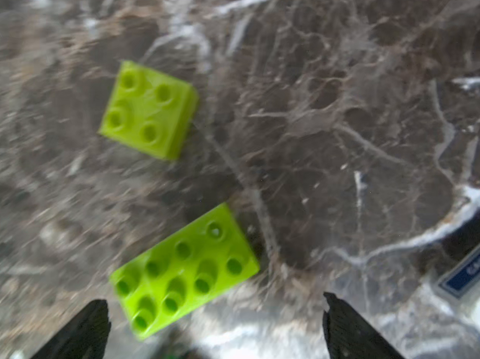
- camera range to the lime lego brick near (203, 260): 11.2cm.
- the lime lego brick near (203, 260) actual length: 6.3cm.
